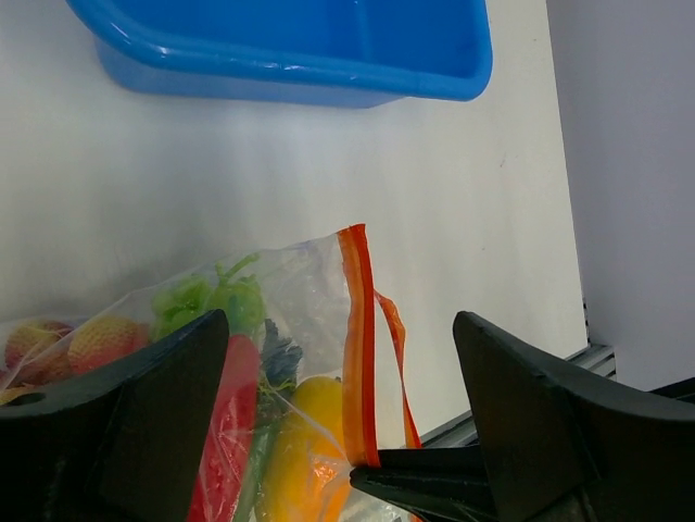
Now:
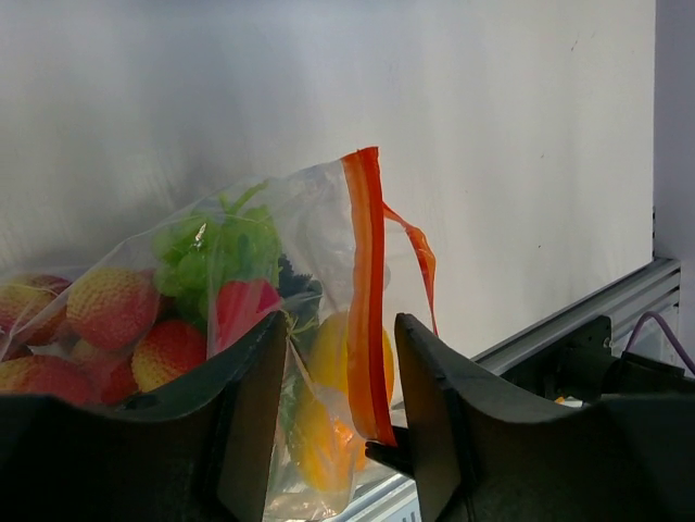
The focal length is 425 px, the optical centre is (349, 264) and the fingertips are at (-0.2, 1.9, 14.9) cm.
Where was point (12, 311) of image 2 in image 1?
[21, 349]
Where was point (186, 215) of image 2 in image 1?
[186, 276]
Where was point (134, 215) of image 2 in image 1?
[139, 275]
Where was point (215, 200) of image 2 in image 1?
[213, 266]
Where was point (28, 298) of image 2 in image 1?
[37, 339]
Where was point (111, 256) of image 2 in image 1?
[117, 304]
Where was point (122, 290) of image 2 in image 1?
[121, 335]
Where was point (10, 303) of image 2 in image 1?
[20, 342]
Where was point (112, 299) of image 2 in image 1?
[111, 342]
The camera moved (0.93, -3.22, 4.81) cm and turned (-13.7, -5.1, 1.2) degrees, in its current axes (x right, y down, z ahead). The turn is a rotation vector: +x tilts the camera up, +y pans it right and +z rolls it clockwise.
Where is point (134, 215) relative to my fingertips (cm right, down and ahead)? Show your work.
Match in image 1: (139, 275)
Lens distortion: small
With the camera's turn undone = (139, 275) rotated by (13.7, 5.1, -1.2) degrees = (180, 177)
Parallax in x = 180 - 134 = 46 px
Pixels from centre = 180 - 349 = -169 px
Depth = (focal length * move right - pixels from centre * move ahead) / parallax = (425 * 0.93 - (-169) * 4.81) / 46 = (395.25 - (-812.89)) / 46 = 1208.14 / 46 = 26.3 cm
Right of the camera = (x - centre x) * depth / focal length = (134 - 349) * 26.3 / 425 = -13.3 cm
Down from the camera = (y - centre y) * depth / focal length = (215 - 264) * 26.3 / 425 = -3.0 cm
Offset = (right, down, depth) - fingertips = (-13.3, -3.0, 26.3) - (-0.2, 1.9, 14.9) = (-13.1, -4.9, 11.4) cm
Is that point where the fingertips would close? no
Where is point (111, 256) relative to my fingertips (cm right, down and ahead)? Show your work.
Match in image 1: (117, 304)
Lens distortion: small
With the camera's turn undone = (117, 304) rotated by (13.7, 5.1, -1.2) degrees = (163, 207)
Parallax in x = 163 - 111 = 52 px
Pixels from centre = 163 - 349 = -186 px
Depth = (focal length * move right - pixels from centre * move ahead) / parallax = (425 * 0.93 - (-186) * 4.81) / 52 = (395.25 - (-894.66)) / 52 = 1289.91 / 52 = 24.8 cm
Right of the camera = (x - centre x) * depth / focal length = (111 - 349) * 24.8 / 425 = -13.9 cm
Down from the camera = (y - centre y) * depth / focal length = (256 - 264) * 24.8 / 425 = -0.5 cm
Offset = (right, down, depth) - fingertips = (-13.9, -0.5, 24.8) - (-0.2, 1.9, 14.9) = (-13.7, -2.4, 9.9) cm
Is that point where the fingertips would close? no
